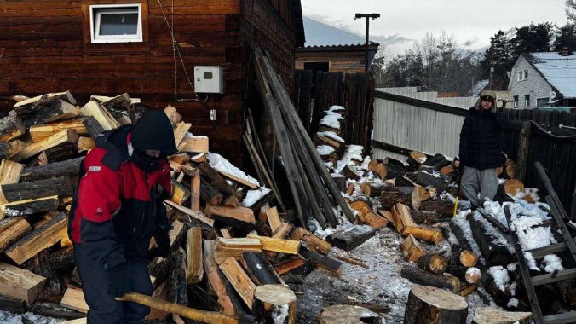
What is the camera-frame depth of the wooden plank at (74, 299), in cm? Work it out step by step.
Opposite edges: (61, 299), (88, 308)
Actual span across the view ≈ 28.4 cm
Span in the image = √((88 - 61)² + (308 - 299)²) = 28 px
Focal length ≈ 440 px
Depth = focal length × actual span / span in the image = 440 × 28.4 / 28 = 446.3 cm
